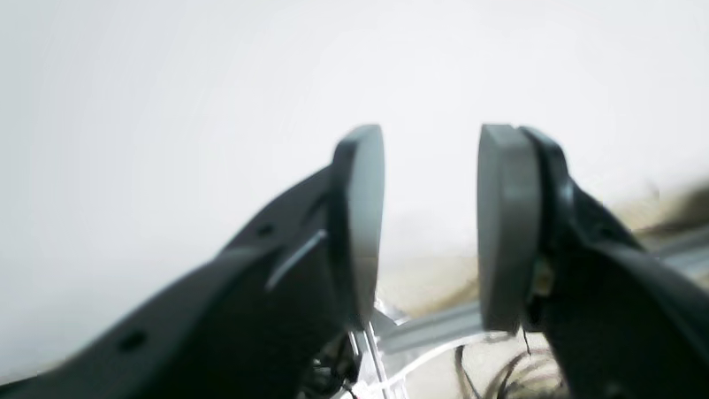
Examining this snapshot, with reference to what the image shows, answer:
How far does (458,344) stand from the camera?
3.178 feet

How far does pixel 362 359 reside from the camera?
1.00 m

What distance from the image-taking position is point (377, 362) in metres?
0.99

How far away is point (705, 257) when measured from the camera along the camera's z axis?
69.8 cm

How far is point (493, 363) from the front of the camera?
93.0cm

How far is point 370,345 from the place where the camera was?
39.68 inches

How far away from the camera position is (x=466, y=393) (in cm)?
96.1
